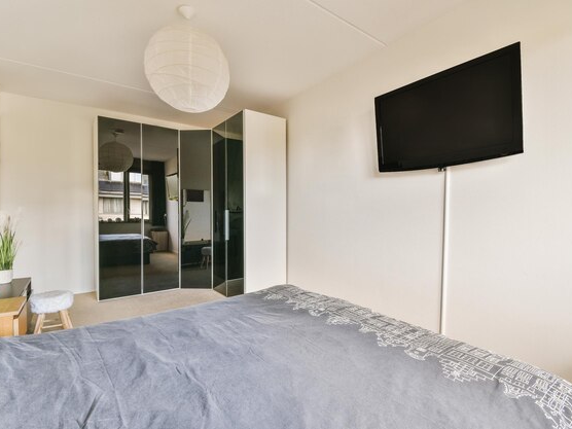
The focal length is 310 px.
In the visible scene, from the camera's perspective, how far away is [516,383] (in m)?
0.98

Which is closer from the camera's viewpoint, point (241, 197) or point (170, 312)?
point (170, 312)

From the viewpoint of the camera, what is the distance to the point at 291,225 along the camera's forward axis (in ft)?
13.1

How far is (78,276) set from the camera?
14.4 feet

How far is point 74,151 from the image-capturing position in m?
4.34

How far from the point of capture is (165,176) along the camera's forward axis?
4.53m

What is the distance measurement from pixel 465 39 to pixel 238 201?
112 inches

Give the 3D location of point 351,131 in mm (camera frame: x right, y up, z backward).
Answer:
(668, 847, -3082)

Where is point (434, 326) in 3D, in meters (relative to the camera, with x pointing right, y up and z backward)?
(1.17, -0.88, -2.35)

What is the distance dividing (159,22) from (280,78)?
1.34 m

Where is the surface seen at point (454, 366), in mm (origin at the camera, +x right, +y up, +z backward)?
(615, -555, -1091)

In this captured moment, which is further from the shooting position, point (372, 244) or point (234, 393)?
point (372, 244)

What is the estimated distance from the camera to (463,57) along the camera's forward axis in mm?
2159

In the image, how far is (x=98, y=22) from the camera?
2436 millimetres

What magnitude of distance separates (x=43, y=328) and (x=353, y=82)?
12.6ft

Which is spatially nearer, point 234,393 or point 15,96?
point 234,393

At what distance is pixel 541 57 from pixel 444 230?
123 cm

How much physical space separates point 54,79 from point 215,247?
8.96 feet

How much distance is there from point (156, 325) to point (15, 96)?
13.7ft

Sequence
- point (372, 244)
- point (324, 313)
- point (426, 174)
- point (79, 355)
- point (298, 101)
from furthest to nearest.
point (298, 101)
point (372, 244)
point (426, 174)
point (324, 313)
point (79, 355)

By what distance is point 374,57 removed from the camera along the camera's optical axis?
2819 mm

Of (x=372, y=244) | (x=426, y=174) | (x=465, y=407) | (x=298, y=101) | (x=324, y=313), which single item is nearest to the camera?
(x=465, y=407)

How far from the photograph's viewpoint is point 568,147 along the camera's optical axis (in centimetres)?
168
